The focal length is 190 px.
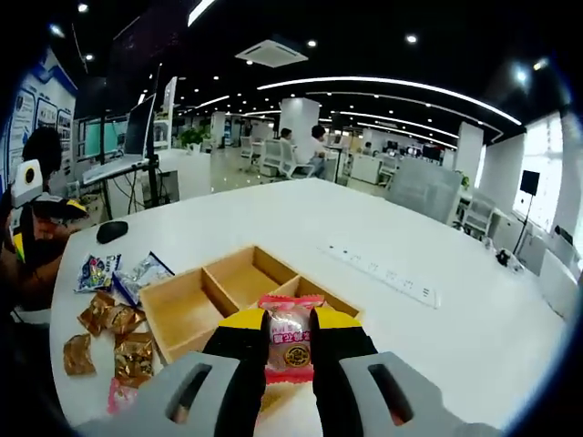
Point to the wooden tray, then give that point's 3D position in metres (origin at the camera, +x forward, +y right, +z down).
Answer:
[196,305], at (0.228, -0.131, 0.116)

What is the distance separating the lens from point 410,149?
4.564 metres

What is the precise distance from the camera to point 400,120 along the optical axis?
454.3cm

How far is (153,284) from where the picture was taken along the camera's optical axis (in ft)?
0.643

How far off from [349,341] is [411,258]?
1.424ft

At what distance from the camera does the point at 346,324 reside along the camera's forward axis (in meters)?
0.084

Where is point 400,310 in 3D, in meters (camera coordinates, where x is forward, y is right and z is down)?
(0.254, 0.181, 0.146)

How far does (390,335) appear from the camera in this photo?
0.212 m

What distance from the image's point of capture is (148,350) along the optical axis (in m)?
0.136

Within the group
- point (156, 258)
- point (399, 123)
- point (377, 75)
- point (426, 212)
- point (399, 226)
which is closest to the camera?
point (156, 258)

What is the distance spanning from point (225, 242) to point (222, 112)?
5571 mm

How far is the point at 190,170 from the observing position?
69.04 inches

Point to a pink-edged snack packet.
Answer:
(290, 337)

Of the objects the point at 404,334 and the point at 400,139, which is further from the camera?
the point at 400,139

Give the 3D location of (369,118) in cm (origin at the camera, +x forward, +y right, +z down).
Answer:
(480.9, 237.5, -309.6)

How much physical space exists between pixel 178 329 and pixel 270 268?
17.0 centimetres

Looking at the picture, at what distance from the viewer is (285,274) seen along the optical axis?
280 millimetres

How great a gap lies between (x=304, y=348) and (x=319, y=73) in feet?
15.768

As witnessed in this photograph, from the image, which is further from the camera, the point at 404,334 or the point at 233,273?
the point at 233,273
